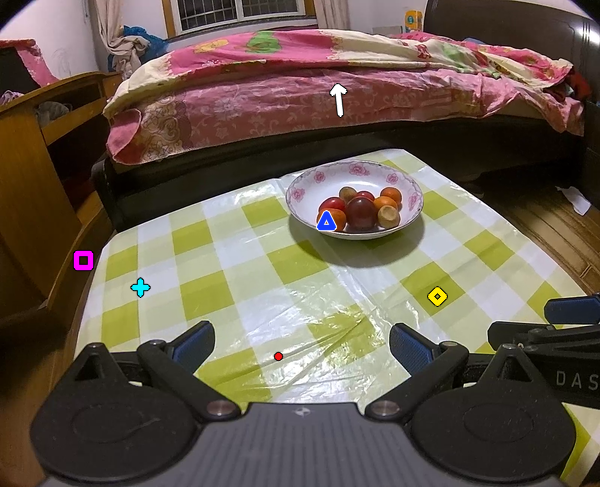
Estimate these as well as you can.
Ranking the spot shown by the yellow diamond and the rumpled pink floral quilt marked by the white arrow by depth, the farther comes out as the rumpled pink floral quilt marked by the white arrow.
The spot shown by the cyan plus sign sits 0.304 metres from the camera.
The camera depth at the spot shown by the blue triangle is 0.318 metres.
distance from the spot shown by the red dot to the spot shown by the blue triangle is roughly 0.161 metres
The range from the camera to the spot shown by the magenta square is 0.693 metres.
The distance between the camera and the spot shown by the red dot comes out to 0.239 metres.
